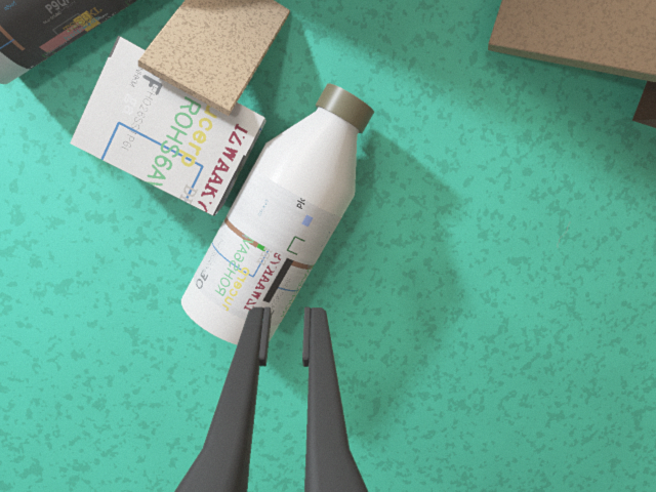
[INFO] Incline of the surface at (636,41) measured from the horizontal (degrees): 25
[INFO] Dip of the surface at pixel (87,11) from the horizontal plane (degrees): 64
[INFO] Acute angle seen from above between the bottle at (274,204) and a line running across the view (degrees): 60
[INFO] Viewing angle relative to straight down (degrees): 14
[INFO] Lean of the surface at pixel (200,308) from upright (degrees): 52
